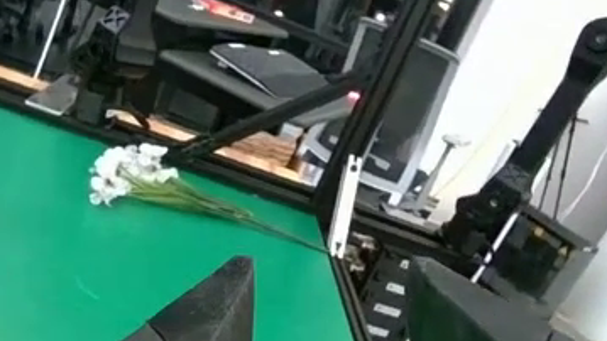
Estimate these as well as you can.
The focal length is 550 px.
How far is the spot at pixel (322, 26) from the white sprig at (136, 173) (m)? Best guess: 3.346 m.
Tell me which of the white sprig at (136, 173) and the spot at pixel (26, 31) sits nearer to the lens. The white sprig at (136, 173) is closer to the camera.
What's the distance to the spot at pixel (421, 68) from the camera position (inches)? It's 94.0 in away.
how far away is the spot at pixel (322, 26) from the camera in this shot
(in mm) Roughly 3817 mm.
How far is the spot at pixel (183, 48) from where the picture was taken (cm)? Maybe 119.3 cm.
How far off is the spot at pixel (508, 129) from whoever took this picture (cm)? Roughly 348.7 cm from the viewpoint.
